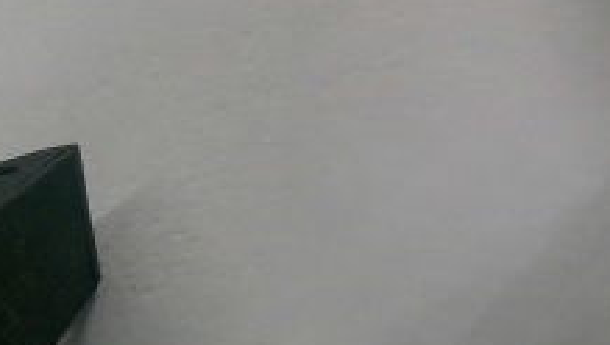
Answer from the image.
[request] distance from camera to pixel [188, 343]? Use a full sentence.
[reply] The depth at pixel [188, 343] is 9.4 cm.
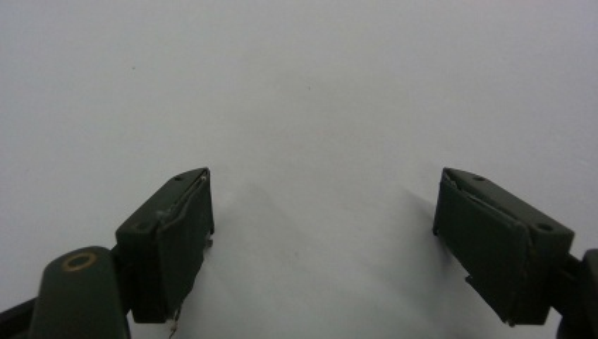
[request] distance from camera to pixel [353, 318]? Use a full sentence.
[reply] The depth at pixel [353, 318] is 9.2 cm.
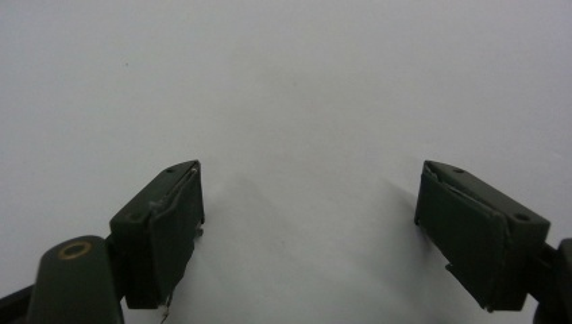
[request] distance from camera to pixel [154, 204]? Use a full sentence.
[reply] The depth at pixel [154, 204] is 6.2 cm.
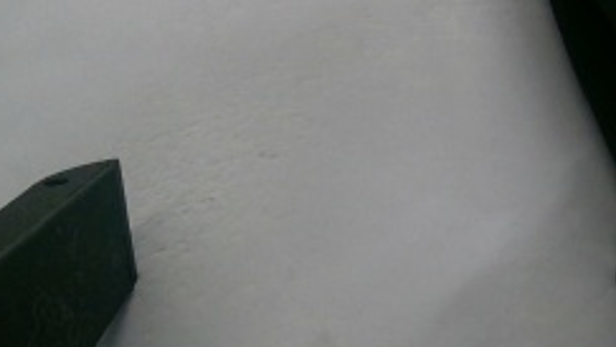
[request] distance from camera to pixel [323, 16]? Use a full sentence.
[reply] The depth at pixel [323, 16] is 12.6 cm.
